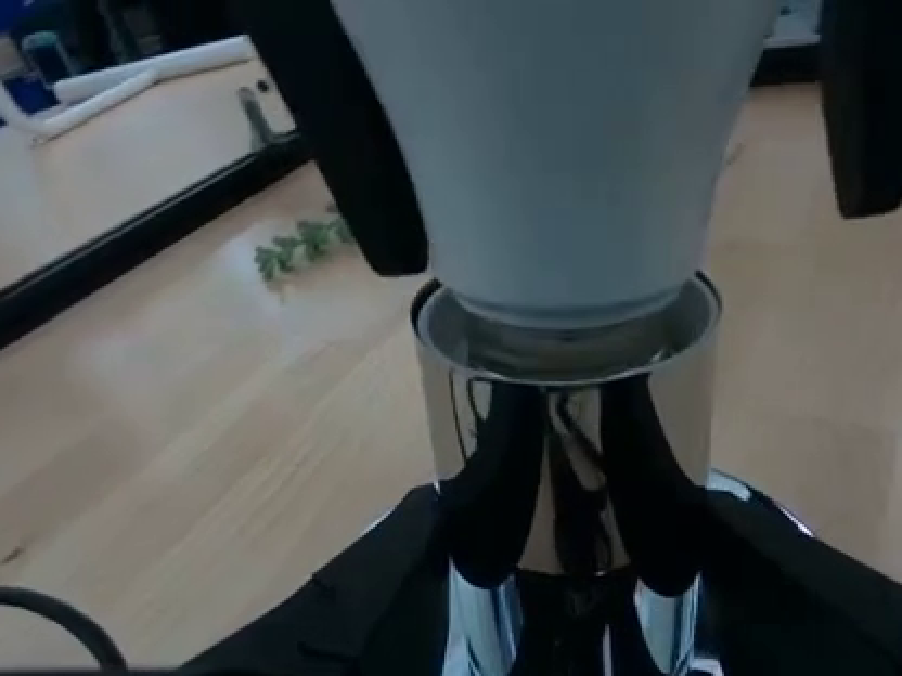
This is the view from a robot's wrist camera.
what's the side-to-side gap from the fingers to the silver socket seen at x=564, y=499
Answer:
Left 0.4 cm
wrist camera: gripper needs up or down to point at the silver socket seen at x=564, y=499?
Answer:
Up
